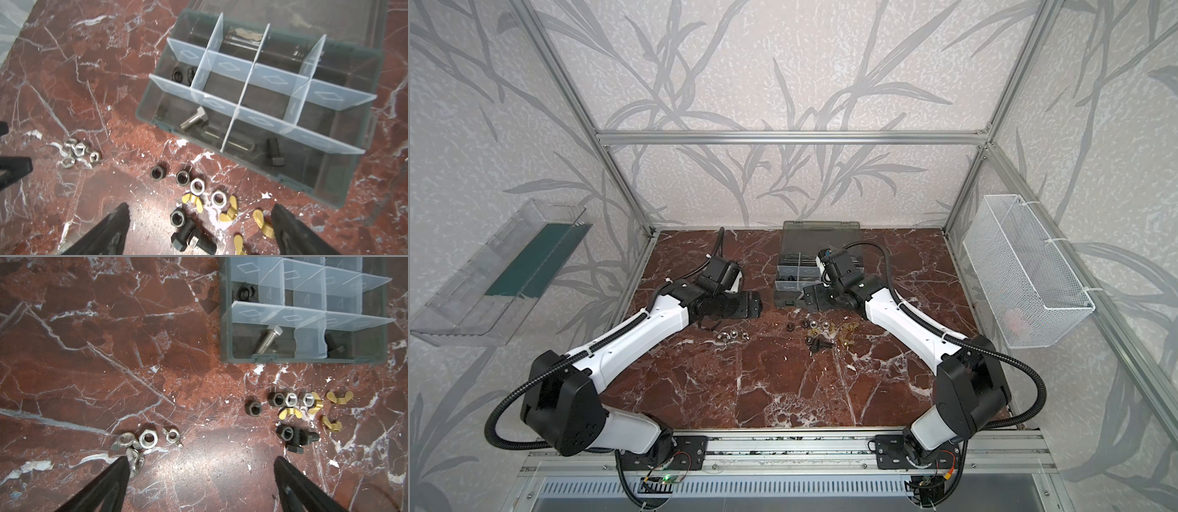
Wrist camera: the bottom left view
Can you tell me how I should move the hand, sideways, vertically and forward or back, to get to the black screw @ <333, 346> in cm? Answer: right by 24.3, up by 2.8, forward by 19.9
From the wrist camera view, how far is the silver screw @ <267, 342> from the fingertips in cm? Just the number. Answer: 21.0
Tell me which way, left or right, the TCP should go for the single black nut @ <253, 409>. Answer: right
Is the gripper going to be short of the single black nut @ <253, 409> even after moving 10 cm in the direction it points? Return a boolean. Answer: true
